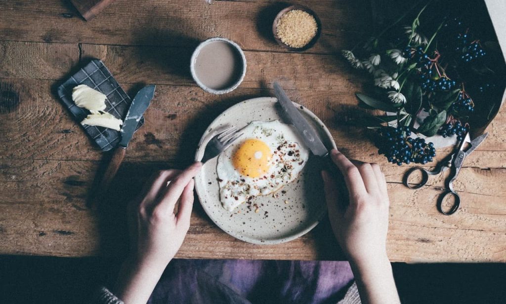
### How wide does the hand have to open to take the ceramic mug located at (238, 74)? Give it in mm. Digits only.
81

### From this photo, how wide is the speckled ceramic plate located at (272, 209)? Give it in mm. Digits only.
225

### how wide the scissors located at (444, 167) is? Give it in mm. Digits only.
62

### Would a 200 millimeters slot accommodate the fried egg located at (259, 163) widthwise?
yes

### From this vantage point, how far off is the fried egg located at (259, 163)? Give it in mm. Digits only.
631

